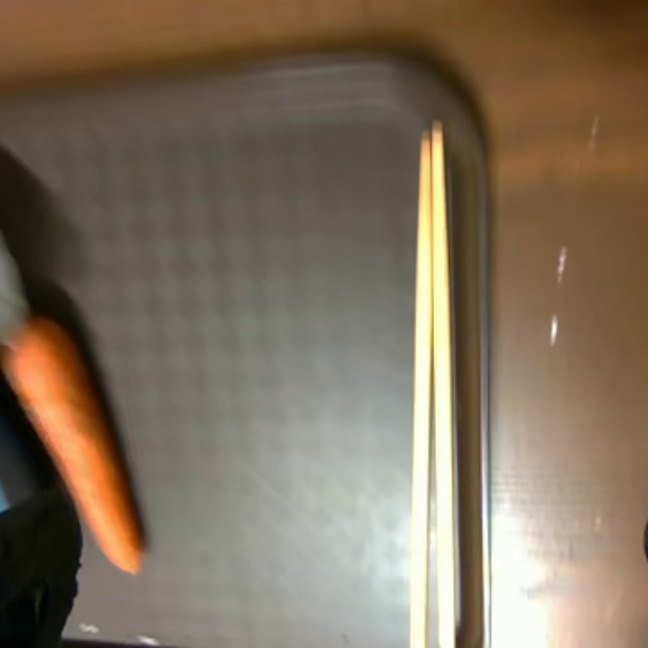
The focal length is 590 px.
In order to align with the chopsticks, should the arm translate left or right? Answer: right
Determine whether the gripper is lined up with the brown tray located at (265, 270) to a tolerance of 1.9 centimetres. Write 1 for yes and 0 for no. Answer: 0
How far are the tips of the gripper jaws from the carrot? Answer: 21.6 centimetres
